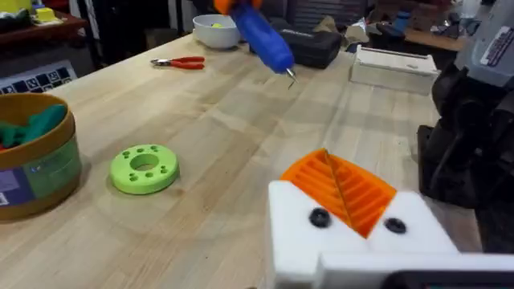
Would the round green disc go between two walls 37 mm apart? (Y/N)

N

how far between the white bowl located at column 220, row 38 and the round green disc located at column 145, row 164
Use millimetres. Reply in plain English.

The actual distance between the white bowl located at column 220, row 38 and the round green disc located at column 145, row 164 is close to 513 mm.

Identify whichever of the white bowl and the round green disc lies farther from the camera. Reply in plain English.

In terms of distance to the camera, between the white bowl and the round green disc the larger belongs to the white bowl.

